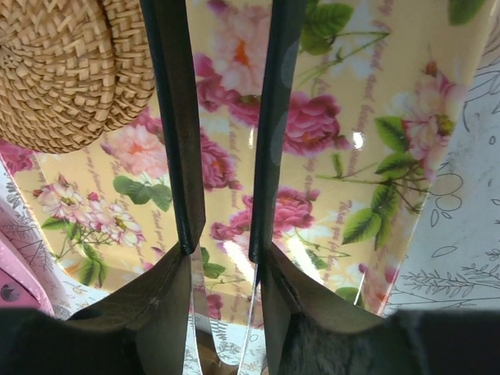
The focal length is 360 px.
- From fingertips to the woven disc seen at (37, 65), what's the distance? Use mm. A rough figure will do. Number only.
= 107
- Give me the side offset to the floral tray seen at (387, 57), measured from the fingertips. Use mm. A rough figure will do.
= right 55
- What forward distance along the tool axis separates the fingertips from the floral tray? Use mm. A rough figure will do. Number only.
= 32
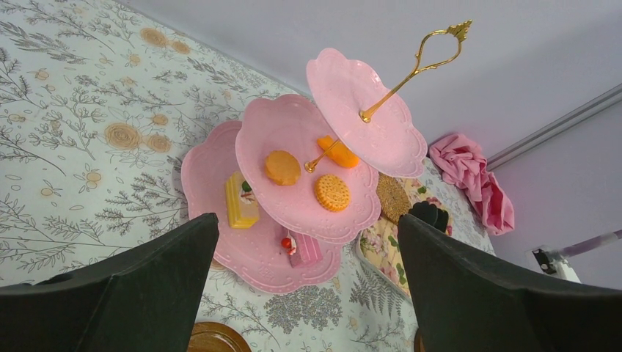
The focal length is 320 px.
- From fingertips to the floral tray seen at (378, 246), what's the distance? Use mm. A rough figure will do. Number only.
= 424
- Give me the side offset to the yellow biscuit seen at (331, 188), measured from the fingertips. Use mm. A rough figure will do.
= right 24
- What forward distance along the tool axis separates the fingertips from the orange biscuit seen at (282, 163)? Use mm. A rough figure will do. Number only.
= 152
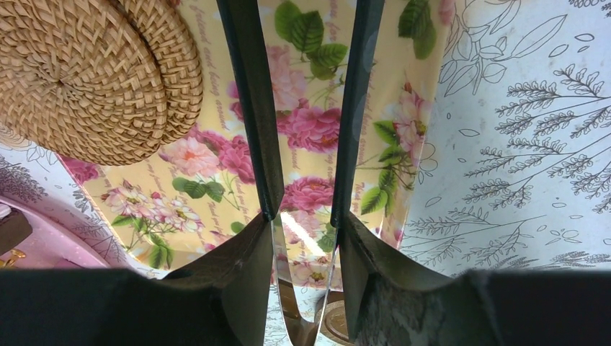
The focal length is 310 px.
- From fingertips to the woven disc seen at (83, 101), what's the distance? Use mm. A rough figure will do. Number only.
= 126
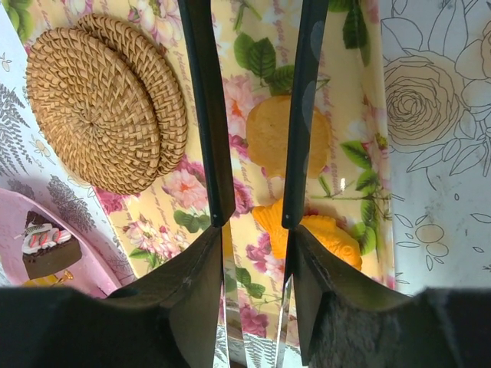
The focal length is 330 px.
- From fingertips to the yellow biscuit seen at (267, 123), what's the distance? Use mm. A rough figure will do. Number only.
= 48
